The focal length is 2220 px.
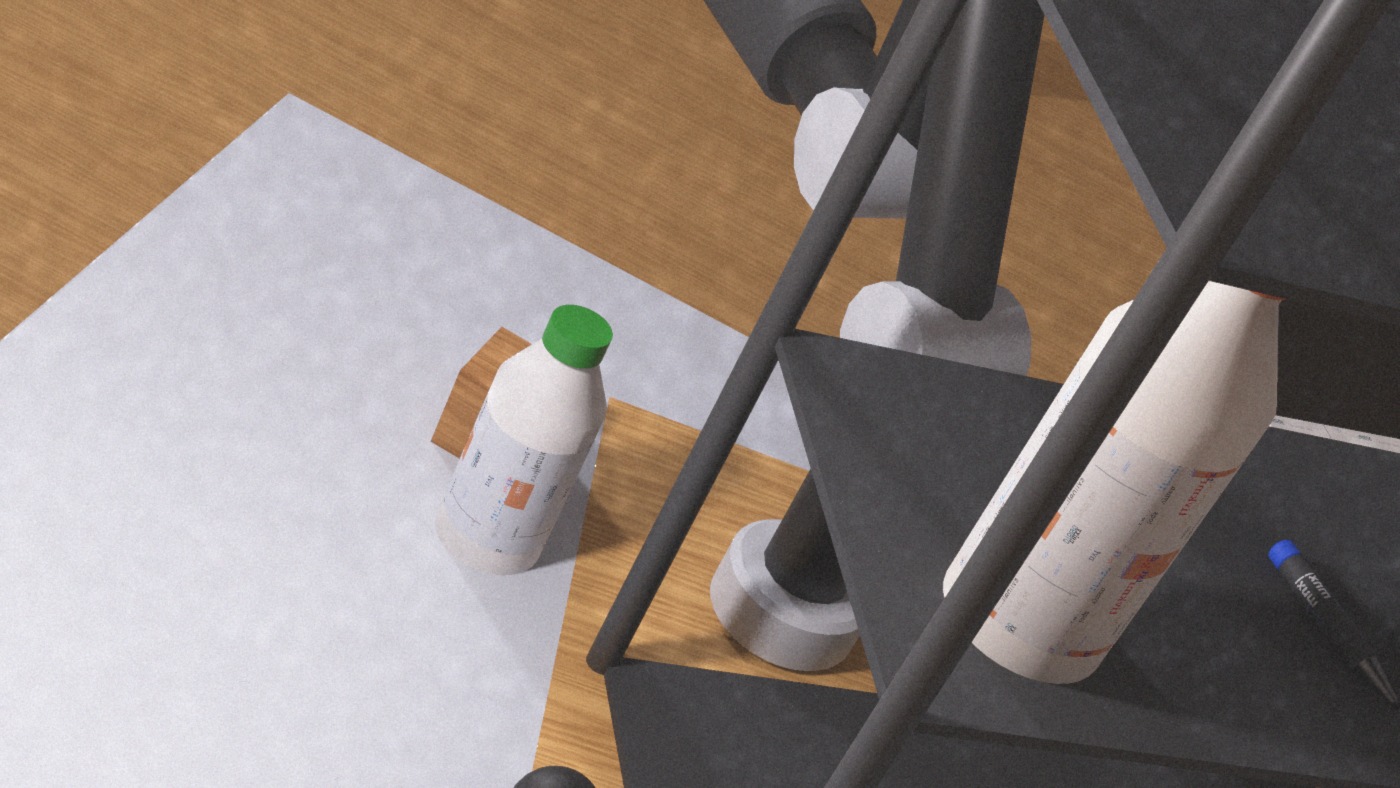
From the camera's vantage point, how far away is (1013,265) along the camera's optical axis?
3.37 meters

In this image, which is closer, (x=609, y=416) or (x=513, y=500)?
(x=513, y=500)

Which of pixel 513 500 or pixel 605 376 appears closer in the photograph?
pixel 513 500

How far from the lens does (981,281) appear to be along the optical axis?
1.00 m

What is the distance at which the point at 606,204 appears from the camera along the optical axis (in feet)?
10.08

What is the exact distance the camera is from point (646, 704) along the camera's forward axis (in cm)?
104.3

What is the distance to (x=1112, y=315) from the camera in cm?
77.8

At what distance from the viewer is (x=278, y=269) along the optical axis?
3.926 ft

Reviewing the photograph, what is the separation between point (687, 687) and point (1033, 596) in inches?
11.63

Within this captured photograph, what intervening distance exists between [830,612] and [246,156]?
43.6 cm

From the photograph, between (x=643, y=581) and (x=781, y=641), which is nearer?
(x=643, y=581)

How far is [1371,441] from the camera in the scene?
1.17 m

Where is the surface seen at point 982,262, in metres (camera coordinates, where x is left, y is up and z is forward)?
(-0.127, 0.059, 1.000)

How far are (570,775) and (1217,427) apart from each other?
13.16 inches

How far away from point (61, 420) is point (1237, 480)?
0.54 meters

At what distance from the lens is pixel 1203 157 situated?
71.6 centimetres

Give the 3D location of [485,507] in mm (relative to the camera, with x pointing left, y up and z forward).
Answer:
(102, -54, 1057)
